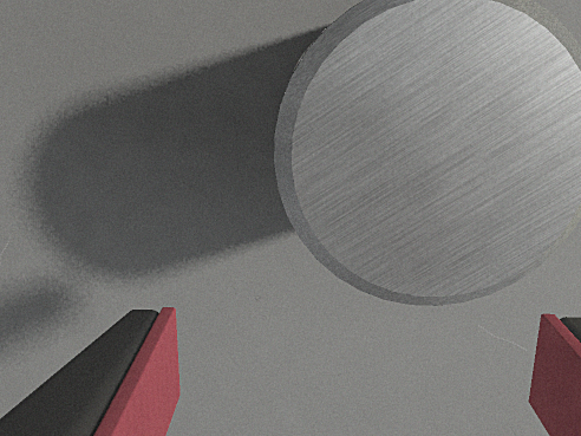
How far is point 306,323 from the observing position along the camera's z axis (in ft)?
0.851

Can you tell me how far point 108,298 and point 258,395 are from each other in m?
0.080

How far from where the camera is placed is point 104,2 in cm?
22.5

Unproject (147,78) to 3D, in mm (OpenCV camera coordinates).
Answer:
(-56, -55, 233)

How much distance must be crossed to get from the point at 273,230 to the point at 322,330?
0.050m

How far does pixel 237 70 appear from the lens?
231 millimetres

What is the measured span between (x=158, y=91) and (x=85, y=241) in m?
0.071

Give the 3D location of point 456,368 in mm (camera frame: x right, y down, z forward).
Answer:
(74, 67, 264)

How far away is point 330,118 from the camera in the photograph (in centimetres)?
12.7

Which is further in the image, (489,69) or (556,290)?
(556,290)

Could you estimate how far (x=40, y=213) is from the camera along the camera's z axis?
248 mm

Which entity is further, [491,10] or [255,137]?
[255,137]

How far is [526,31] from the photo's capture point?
0.399ft

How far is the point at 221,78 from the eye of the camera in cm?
23.2

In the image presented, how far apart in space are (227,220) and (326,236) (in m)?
0.119

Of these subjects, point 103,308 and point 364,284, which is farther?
point 103,308

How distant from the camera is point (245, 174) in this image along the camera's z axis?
0.795 ft
